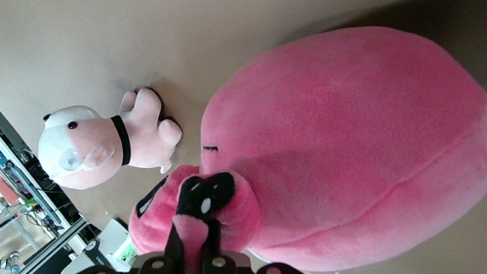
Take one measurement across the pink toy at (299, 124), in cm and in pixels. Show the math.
Real size ≈ 13.7 cm
Edge pixels: (284, 45), (329, 270)
Apparent size = √((329 − 284)² + (270 − 45)²) = 229 px
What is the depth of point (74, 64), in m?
0.618
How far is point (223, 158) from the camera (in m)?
0.186
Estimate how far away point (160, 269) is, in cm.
11.4
